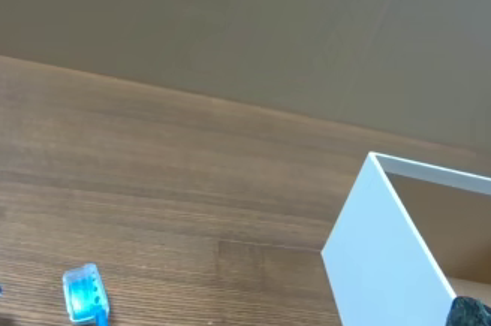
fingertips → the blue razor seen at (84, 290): 22 cm
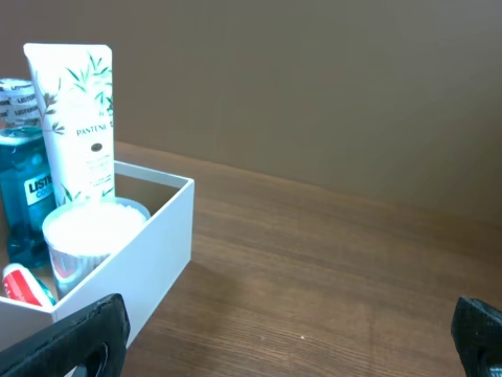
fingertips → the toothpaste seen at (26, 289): 29 cm
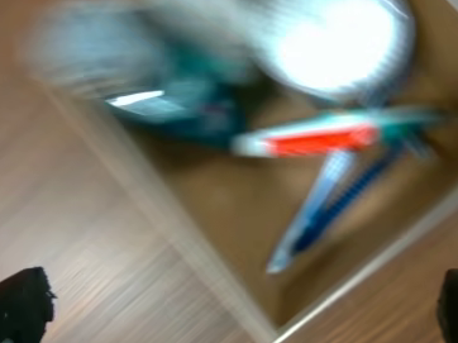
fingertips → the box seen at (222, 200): 21 cm
